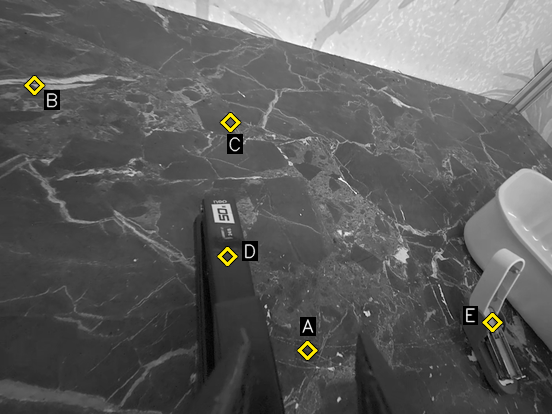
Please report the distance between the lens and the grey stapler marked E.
~8.9 inches
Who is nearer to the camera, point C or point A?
point A
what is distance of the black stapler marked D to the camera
~6.7 inches
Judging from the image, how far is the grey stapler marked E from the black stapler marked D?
~9.5 inches
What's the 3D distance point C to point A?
~9.0 inches
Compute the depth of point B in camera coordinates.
~10.2 inches
